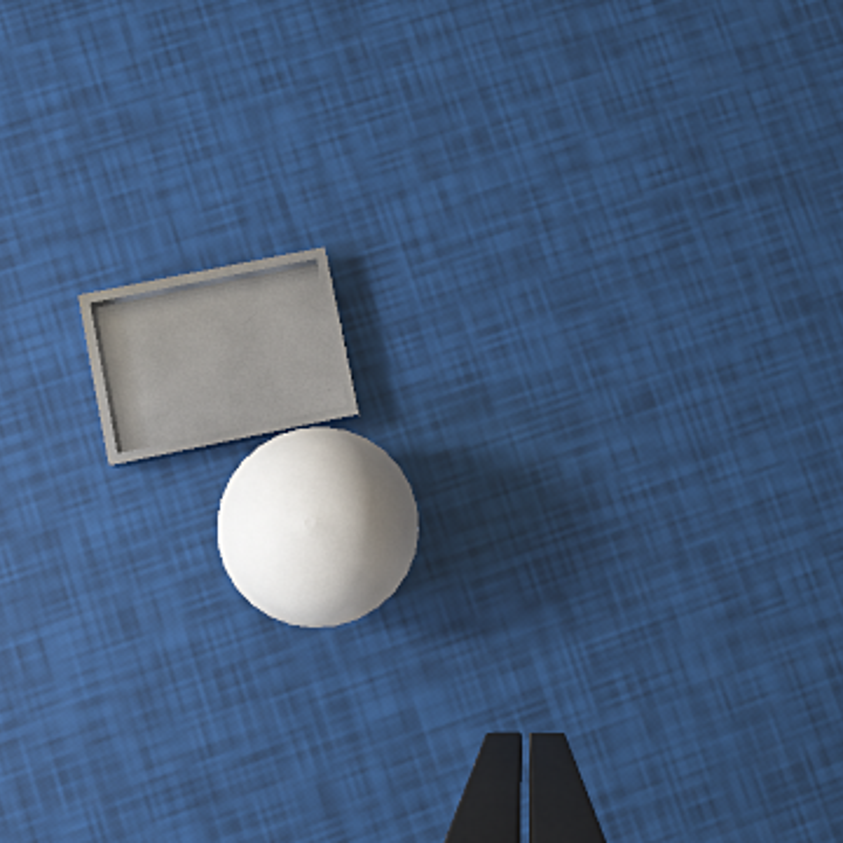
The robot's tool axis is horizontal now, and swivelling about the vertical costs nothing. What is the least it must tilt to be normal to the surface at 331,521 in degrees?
79
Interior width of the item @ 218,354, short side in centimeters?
5.5
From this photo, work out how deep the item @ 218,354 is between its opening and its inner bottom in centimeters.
0.8
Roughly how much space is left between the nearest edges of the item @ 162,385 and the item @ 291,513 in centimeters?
1.0
